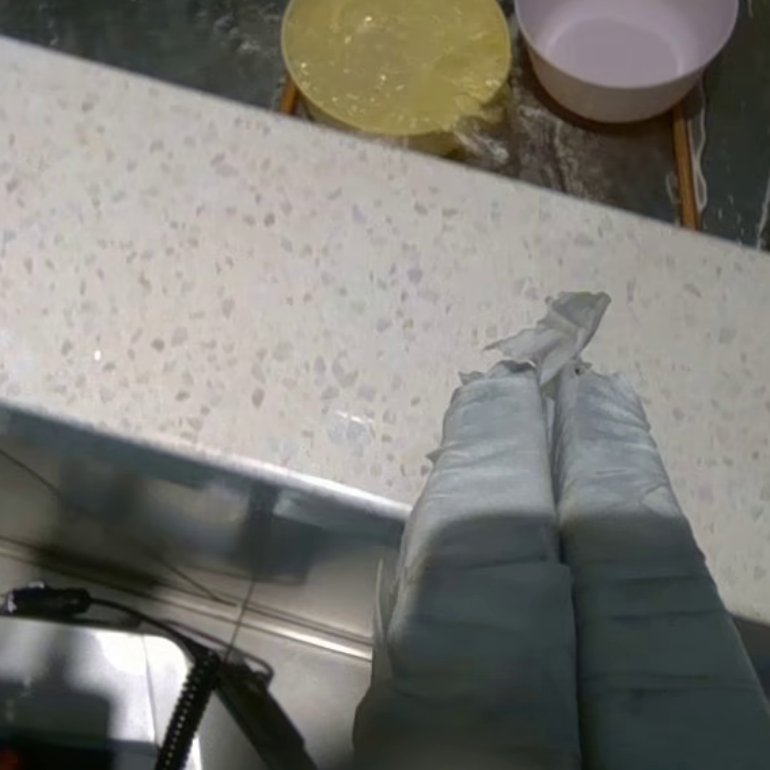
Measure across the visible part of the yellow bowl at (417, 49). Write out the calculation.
True size ≈ 12.3 cm
Edge pixels: (283, 15), (507, 72)
Apparent size = sqrt((507 - 283)^2 + (72 - 15)^2) = 231 px
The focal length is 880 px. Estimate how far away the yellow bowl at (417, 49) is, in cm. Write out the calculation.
Depth = focal length * true size / apparent size = 880 * 12.3 / 231 = 46.9 cm
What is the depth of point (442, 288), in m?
0.229
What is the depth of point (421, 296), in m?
0.228
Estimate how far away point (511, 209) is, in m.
0.238
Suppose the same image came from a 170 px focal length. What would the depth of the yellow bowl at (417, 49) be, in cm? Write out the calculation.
Depth = focal length * true size / apparent size = 170 * 12.3 / 231 = 9.1 cm
